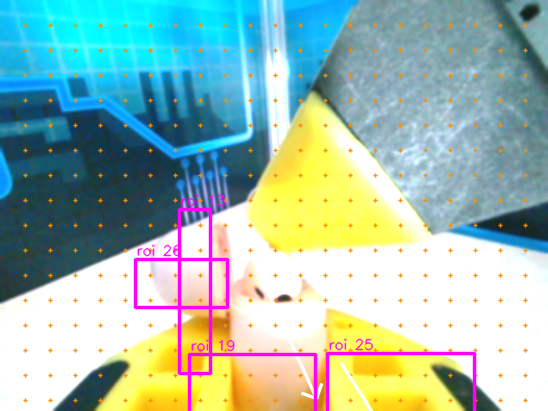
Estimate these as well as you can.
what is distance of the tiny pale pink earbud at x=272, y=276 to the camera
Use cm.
It's roughly 7 centimetres from the lens.
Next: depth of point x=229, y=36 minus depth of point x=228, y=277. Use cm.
By about 61 centimetres.
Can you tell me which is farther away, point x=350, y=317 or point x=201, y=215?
point x=201, y=215
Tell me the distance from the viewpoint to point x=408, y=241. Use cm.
It's roughly 6 centimetres from the lens.
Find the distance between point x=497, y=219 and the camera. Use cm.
Estimated at 57 centimetres.
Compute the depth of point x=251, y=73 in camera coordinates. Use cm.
The camera is 75 centimetres from point x=251, y=73.
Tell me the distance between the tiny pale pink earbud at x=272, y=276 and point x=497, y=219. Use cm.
About 63 centimetres.
